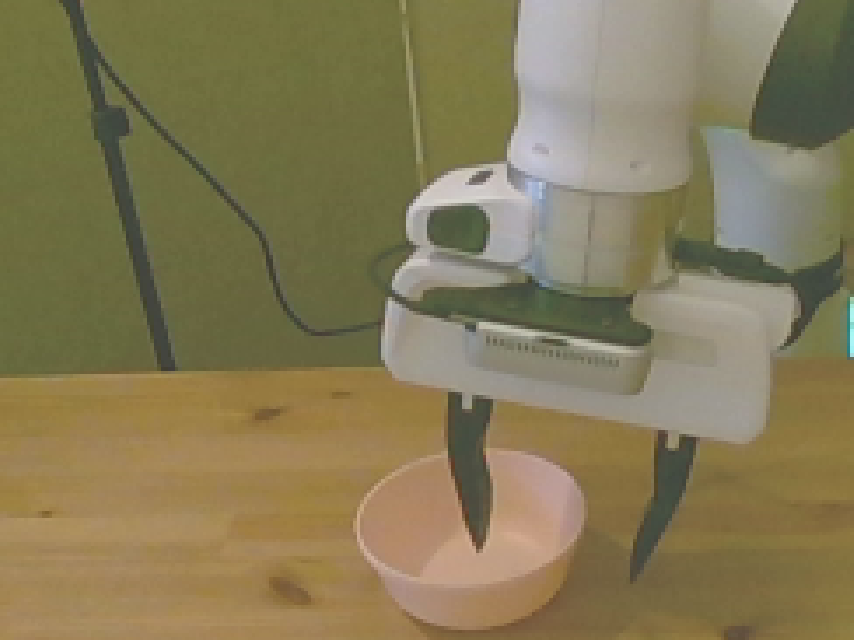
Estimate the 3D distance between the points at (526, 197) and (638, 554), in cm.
20.6
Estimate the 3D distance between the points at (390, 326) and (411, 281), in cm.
3.0
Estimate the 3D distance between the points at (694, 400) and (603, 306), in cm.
6.7
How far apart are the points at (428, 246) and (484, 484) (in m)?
0.140
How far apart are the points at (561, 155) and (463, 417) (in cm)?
16.4
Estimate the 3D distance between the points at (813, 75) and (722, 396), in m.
0.157
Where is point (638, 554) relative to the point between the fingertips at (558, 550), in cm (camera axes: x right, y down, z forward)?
4.3, 0.0, -2.4
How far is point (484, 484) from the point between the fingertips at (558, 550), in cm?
5.8
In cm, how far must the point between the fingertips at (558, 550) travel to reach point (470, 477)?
6.5
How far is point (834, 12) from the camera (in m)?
0.646
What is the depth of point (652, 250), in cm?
63.9
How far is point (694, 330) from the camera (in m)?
0.662
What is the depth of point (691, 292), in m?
0.657
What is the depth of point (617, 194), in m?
0.626
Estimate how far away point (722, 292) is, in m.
0.660
